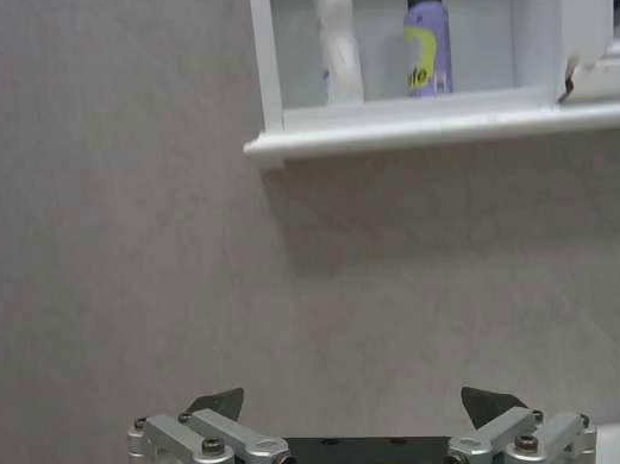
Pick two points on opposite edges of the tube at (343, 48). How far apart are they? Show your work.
Real span: about 3.3 cm
Opposite edges: (323, 51), (357, 47)
Span in the image = sqrt((357 - 323)^2 + (51 - 47)^2) = 34 px
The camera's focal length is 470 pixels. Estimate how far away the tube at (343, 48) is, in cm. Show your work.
Depth = focal length * real span / span in the image = 470 * 3.3 / 34 = 45.6 cm
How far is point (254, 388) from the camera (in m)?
0.57
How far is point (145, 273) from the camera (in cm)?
53.7
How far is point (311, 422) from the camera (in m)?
0.58
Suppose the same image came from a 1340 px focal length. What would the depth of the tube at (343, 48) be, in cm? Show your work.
Depth = focal length * real span / span in the image = 1340 * 3.3 / 34 = 130.1 cm
